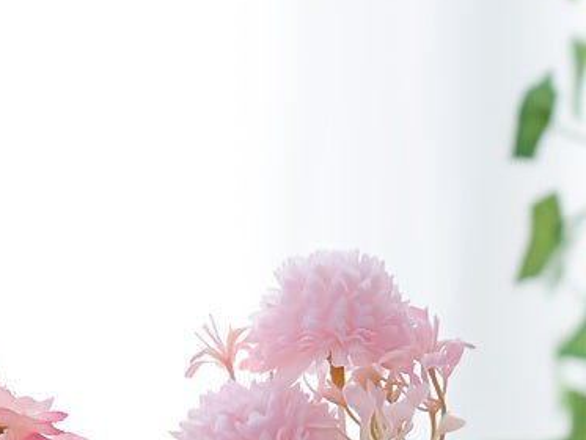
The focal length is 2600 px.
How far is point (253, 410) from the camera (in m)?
0.77
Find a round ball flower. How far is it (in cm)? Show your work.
Position in the image: (329, 315)
Endpoints: (245, 338), (401, 294)
Apparent size = √((401 − 245)² + (338 − 294)²) = 162 px
Real size ≈ 4.9 cm
Depth = focal length × real size / apparent size = 2600 × 4.9 / 162 = 78.6 cm
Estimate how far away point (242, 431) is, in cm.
76.5
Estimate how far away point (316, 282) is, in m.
0.79
